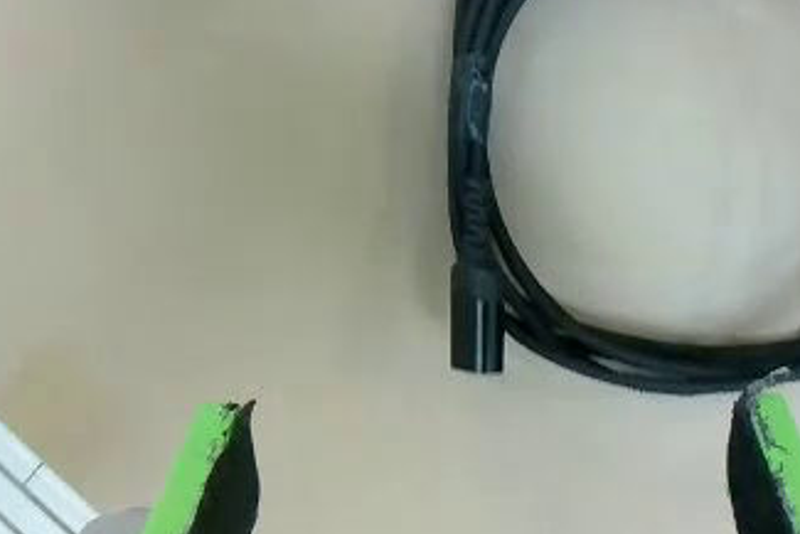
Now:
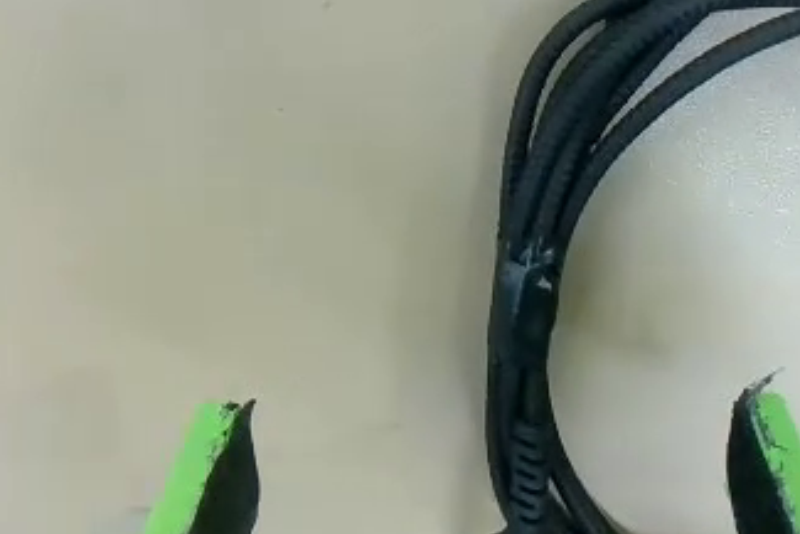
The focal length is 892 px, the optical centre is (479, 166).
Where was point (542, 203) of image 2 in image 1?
[479, 29]
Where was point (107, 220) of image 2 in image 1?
[194, 69]
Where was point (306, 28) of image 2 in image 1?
out of view
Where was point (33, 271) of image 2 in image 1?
[137, 110]
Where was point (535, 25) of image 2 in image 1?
out of view
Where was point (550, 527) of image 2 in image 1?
[492, 264]
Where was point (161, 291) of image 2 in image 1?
[228, 117]
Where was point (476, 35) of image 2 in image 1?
out of view
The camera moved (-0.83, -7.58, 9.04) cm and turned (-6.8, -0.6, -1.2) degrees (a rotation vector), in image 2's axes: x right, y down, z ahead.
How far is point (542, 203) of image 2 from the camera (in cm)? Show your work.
Match in image 1: (479, 29)
Lens distortion: small
Corrected for the turn = (479, 29) rotated by (6.8, 0.6, 1.2) degrees = (493, -82)
Disparity in y = -82 - 203 = -285 px
Pixels from centre = -82 - 166 = -248 px
Depth = (focal length * move down - pixels from centre * move ahead) / disparity = (892 * (-7.58) - (-248) * 9.04) / (-285) = (-6761.36 - (-2241.92)) / (-285) = -4519.44 / (-285) = 15.9 cm
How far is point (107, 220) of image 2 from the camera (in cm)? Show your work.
Match in image 1: (194, 69)
Lens distortion: too large to triangulate
Depth ≈ 17.5 cm
